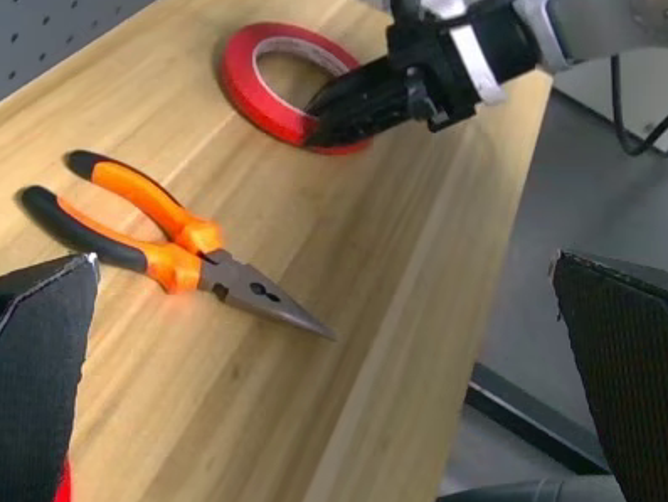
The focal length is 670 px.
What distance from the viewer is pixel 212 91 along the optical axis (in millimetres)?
398

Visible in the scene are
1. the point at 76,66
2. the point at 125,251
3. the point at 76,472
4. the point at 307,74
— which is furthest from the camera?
the point at 307,74

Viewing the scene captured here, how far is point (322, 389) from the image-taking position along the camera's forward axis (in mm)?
305

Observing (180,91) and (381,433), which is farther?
(180,91)

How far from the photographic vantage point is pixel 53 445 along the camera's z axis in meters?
0.082

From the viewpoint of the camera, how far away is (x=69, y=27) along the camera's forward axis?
359 millimetres

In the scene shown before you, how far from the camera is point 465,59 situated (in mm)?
373

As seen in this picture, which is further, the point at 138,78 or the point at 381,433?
the point at 138,78

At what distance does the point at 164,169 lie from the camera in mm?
346

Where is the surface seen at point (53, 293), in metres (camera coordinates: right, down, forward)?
(-0.037, 0.006, 0.083)

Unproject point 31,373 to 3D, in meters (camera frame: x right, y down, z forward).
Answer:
(-0.036, 0.014, 0.075)

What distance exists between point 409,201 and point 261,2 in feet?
0.657

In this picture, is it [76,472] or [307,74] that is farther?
[307,74]

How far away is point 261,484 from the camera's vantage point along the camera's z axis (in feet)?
0.881

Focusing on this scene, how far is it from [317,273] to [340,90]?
12.7cm

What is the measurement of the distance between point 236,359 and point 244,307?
0.027 meters

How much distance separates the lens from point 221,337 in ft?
0.987

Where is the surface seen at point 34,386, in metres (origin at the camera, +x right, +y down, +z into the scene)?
(-0.035, 0.016, 0.076)

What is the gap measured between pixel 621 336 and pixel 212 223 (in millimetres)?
258

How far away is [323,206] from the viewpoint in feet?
1.235

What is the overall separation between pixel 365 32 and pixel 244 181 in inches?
8.47

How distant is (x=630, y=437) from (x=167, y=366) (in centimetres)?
22.5

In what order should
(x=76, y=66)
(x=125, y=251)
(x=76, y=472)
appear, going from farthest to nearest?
(x=76, y=66)
(x=125, y=251)
(x=76, y=472)
